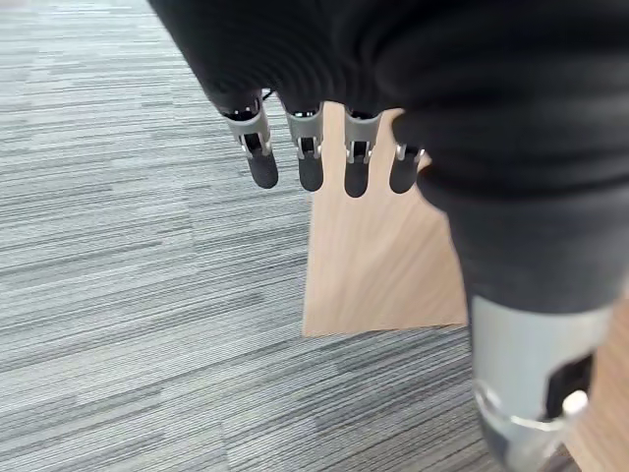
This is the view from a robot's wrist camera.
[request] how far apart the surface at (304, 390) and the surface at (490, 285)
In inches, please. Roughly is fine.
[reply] I'd say 18 inches.
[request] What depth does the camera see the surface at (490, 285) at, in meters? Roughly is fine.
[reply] Approximately 0.07 meters.
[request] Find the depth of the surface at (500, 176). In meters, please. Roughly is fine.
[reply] 0.05 meters or so.
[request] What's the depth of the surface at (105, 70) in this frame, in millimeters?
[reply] I'd say 883 millimeters.
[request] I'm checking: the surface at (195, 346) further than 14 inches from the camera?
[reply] yes
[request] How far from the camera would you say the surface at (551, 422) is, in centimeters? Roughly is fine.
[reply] The depth is 8 centimeters.
